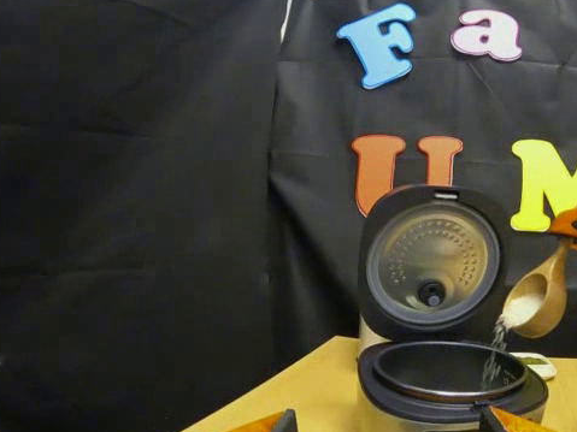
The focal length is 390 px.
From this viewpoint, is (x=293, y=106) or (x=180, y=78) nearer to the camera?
(x=180, y=78)

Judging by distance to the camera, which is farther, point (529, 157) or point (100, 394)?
point (529, 157)

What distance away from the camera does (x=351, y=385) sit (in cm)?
65.7

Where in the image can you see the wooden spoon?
[539, 295]

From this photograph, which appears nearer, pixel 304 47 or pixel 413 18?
pixel 413 18

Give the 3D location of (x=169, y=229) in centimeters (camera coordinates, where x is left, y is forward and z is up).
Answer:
(30.3, 93.5, -3.1)

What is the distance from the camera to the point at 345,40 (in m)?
1.166

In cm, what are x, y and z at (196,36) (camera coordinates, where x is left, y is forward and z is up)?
(29.5, 95.7, 56.3)

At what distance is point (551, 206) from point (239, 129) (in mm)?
915

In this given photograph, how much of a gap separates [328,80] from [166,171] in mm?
608

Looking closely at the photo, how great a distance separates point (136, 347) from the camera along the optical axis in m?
0.839

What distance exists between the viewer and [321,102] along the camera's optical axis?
3.824 ft

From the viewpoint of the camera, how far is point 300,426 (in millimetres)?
498

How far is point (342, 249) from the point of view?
108.7 cm

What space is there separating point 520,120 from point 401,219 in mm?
736

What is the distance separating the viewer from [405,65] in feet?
3.551

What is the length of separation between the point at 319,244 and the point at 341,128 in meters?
0.407

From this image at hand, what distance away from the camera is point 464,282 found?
507mm
